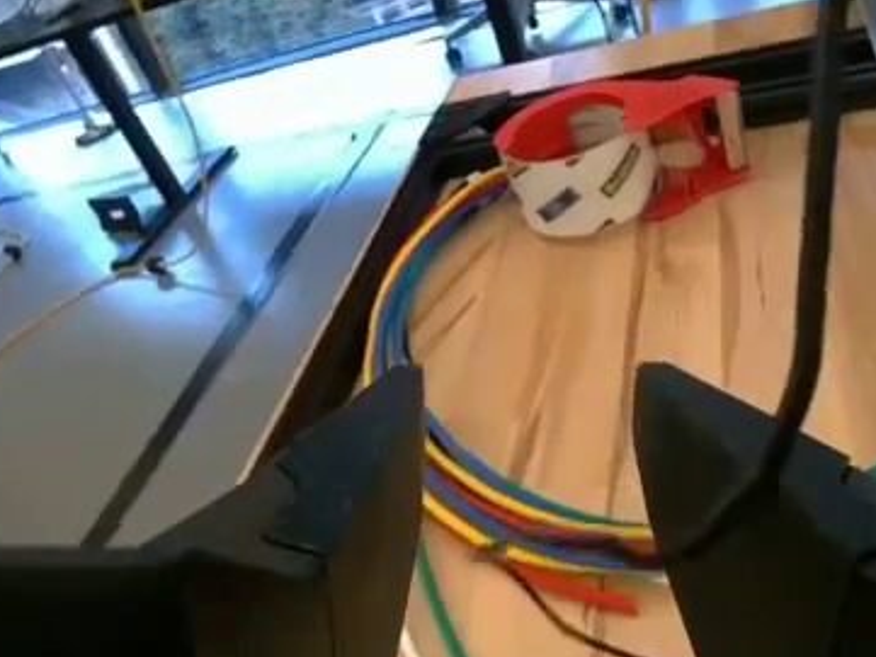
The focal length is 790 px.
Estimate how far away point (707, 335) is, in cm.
35.8
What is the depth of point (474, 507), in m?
0.314
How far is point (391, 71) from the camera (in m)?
3.294
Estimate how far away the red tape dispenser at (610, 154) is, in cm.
43.0
